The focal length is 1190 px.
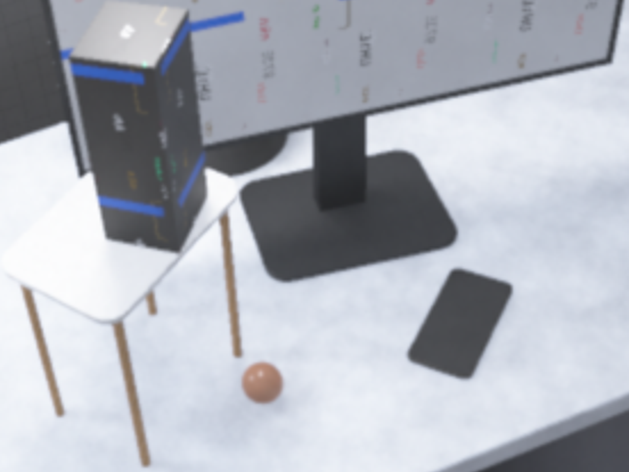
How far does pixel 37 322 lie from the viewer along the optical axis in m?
1.11

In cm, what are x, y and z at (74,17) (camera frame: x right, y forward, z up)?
(-22.7, 112.0, 21.0)

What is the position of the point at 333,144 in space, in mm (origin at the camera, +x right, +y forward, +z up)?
(20, 1346, 101)

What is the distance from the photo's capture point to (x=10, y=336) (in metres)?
1.30

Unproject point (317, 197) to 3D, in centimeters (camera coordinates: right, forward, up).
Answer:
(0.3, 140.5, 4.5)

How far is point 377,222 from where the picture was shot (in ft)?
4.59

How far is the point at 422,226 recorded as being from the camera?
139.3 centimetres

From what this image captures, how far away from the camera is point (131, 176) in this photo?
39.25 inches

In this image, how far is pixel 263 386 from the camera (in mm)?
1202

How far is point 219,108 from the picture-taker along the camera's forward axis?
125.0cm

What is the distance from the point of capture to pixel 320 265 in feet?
4.44

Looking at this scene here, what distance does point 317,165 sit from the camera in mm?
1366
